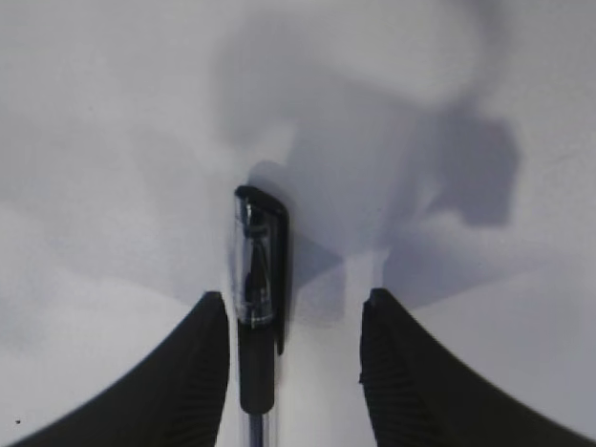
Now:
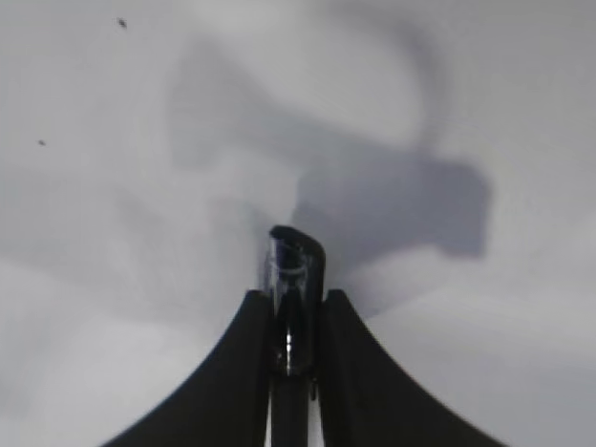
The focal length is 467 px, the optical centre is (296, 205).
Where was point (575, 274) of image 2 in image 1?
out of view
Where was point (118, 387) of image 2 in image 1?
[92, 259]
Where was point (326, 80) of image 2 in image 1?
out of view
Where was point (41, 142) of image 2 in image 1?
out of view
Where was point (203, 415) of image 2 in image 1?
on the gripper
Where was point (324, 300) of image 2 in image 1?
on the gripper
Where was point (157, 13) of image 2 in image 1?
out of view
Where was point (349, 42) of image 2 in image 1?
out of view
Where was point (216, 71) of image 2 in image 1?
out of view
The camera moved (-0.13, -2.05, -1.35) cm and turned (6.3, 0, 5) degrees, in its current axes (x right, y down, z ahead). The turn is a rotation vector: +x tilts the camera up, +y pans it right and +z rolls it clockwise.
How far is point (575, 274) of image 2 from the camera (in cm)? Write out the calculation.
In image 1: out of view, so can't triangulate
Depth: about 12.5 cm
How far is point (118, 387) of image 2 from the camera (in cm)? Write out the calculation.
In image 1: (92, 259)
Lens distortion: small
Corrected for the turn = (92, 259) rotated by (-6.3, 0, -5) degrees = (96, 330)
Parallax in y = 330 - 387 = -57 px
Pixels from centre = 330 - 205 = 125 px
Depth = (focal length * move down - pixels from centre * move ahead) / parallax = (467 * (-2.05) - 125 * (-1.35)) / (-57) = (-957.35 - (-168.75)) / (-57) = -788.6 / (-57) = 13.8 cm
